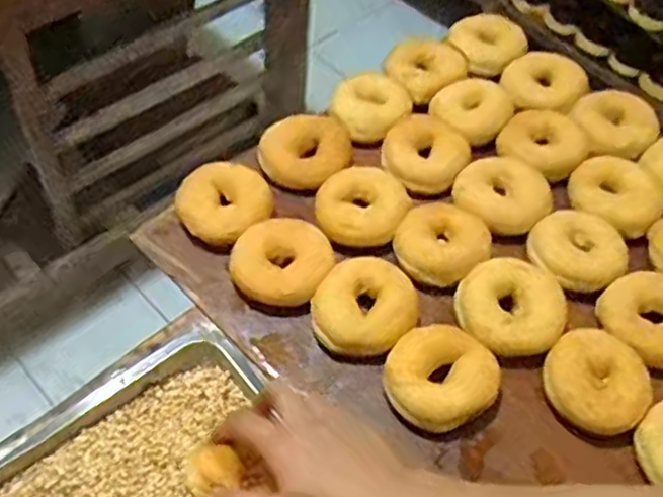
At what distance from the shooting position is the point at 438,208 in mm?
772

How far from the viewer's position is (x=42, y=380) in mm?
1534

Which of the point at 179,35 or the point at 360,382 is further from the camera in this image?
the point at 179,35

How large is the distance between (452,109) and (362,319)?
0.314 metres

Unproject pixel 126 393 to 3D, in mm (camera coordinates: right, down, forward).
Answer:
(-179, 126, 616)

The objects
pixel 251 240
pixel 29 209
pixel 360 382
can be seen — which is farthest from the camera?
pixel 29 209

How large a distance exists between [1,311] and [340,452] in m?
1.248

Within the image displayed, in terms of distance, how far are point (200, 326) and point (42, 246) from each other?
3.088 ft

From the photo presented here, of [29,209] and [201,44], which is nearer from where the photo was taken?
[29,209]

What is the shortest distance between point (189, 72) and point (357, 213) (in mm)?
1066

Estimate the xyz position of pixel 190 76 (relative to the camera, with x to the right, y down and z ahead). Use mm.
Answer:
(-331, -403, 1696)

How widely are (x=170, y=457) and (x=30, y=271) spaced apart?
1.050m

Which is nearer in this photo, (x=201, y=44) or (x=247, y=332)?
(x=247, y=332)

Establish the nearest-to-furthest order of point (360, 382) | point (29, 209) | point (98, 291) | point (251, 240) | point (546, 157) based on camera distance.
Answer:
point (360, 382)
point (251, 240)
point (546, 157)
point (29, 209)
point (98, 291)

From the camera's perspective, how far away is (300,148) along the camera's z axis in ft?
2.667

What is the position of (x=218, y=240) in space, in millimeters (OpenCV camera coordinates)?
(-118, -8, 744)

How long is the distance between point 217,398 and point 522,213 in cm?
36.5

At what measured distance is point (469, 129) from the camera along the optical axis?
84.5 centimetres

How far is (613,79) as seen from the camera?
1889 millimetres

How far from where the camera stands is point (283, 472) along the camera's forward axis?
0.465 meters

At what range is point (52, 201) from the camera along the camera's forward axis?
1.449 meters

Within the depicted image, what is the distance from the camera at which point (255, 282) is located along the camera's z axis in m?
0.712

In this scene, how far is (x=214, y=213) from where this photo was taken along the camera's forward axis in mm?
755
